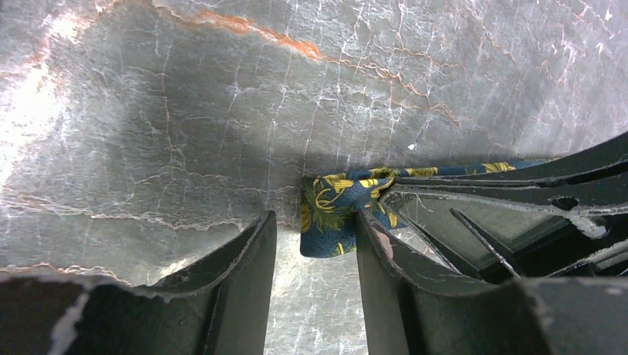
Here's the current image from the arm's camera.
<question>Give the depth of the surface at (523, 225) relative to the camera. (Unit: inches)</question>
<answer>6.1</answer>
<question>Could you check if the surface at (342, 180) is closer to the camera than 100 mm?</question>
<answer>no</answer>
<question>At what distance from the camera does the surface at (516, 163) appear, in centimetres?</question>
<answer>24.9</answer>
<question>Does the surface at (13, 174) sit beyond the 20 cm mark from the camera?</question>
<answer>no</answer>
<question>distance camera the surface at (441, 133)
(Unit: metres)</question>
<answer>0.200</answer>
